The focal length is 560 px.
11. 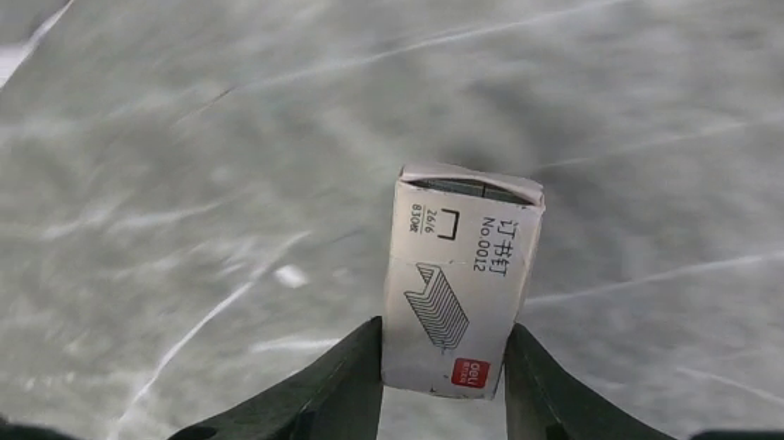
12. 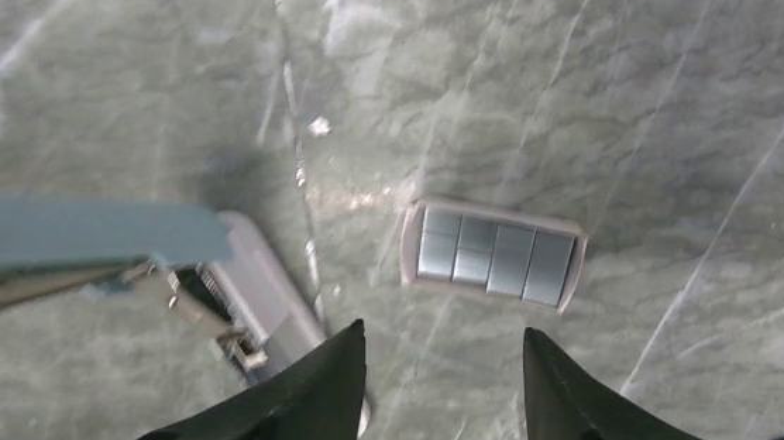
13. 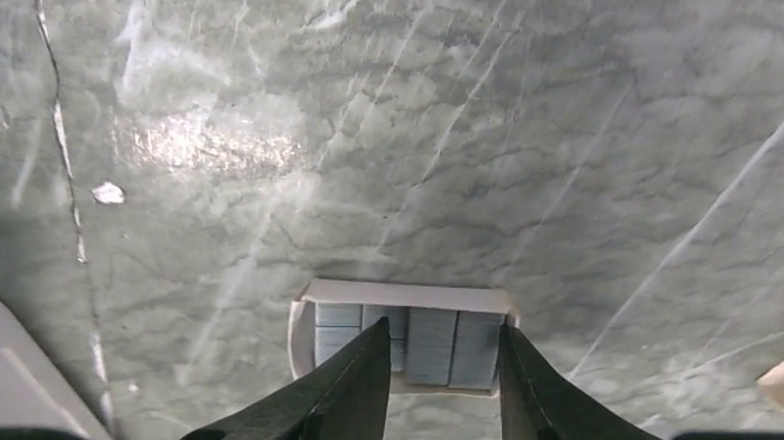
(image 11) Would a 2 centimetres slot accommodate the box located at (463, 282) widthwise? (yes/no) No
